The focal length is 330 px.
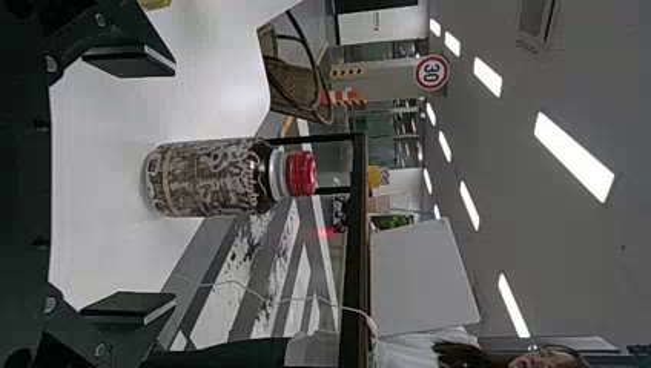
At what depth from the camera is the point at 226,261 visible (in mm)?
2174

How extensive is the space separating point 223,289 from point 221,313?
0.147 meters

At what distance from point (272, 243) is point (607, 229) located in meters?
2.733

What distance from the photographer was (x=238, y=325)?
2.258 meters

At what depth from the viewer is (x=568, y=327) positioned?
124.08 inches

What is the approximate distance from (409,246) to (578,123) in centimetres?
272.8

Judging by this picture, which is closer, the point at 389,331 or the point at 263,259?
the point at 389,331

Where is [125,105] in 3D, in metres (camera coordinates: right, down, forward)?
(-0.162, -0.061, 0.261)

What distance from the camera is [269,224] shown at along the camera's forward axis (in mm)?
3056

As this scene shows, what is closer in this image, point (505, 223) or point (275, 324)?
point (275, 324)

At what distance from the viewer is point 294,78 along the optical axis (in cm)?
155.3

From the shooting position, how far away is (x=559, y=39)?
3026 mm

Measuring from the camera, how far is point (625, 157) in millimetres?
2293

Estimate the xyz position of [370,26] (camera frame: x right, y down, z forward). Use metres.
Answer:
(1.172, -4.494, 9.552)

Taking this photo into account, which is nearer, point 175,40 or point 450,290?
point 175,40

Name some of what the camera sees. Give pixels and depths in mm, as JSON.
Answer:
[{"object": "red-capped bottle", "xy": [211, 178], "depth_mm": 252}]

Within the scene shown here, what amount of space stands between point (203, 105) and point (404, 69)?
726.4 cm

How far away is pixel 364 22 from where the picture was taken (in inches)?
374.15
